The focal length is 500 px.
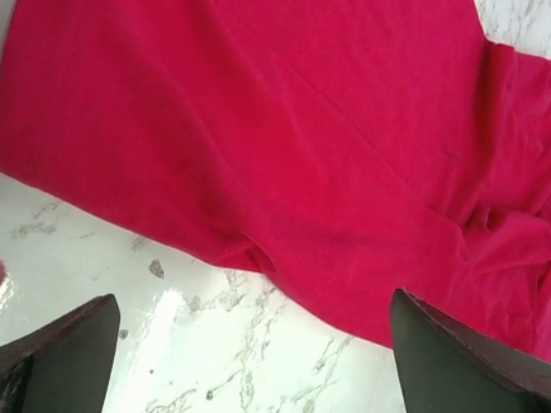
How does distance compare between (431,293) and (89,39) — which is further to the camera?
(431,293)

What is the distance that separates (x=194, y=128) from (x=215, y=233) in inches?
2.08

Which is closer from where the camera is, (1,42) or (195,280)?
(1,42)

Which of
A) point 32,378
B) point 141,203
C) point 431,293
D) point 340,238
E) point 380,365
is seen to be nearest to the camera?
point 32,378

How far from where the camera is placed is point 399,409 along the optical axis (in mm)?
425

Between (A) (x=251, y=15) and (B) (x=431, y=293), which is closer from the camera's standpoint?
(A) (x=251, y=15)

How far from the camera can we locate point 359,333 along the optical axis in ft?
1.166

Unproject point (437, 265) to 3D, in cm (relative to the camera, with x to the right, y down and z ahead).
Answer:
(13.8, 5.1, 42.5)

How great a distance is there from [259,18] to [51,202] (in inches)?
5.59

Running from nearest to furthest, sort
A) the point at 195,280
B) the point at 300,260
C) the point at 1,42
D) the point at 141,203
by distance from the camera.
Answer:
the point at 1,42
the point at 141,203
the point at 195,280
the point at 300,260

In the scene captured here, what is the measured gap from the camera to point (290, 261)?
29.3 centimetres

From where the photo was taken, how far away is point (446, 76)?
415 millimetres

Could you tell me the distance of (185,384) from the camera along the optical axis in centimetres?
25.1

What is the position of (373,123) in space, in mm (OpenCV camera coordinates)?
(66, -56, 346)

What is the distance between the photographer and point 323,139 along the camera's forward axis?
1.011 feet

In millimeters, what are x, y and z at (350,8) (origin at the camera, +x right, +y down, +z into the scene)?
(46, -122, 318)

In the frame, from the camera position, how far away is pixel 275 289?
29.4 centimetres

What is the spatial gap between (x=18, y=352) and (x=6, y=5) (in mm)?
138

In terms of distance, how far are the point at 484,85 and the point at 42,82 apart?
385mm

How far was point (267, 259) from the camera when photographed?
0.908 ft

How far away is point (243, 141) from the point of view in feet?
0.853

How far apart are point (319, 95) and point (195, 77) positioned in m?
0.093

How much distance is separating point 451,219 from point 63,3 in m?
0.353
